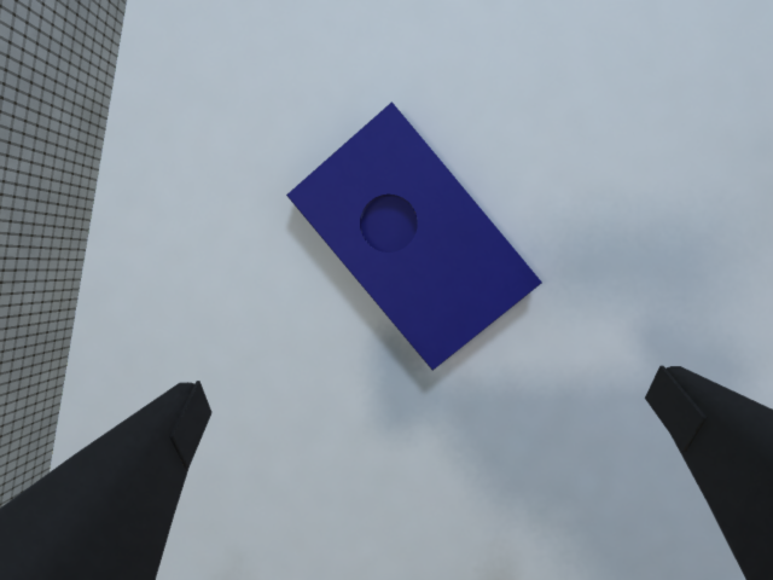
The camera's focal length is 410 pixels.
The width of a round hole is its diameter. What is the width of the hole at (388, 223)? 0.025 m.
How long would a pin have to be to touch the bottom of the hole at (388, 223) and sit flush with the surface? 0.005 m.
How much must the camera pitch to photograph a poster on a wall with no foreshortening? 85 degrees.
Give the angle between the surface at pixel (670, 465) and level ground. 0 degrees.
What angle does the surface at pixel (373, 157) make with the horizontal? 0 degrees.
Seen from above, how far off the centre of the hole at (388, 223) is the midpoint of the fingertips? 0.049 m.
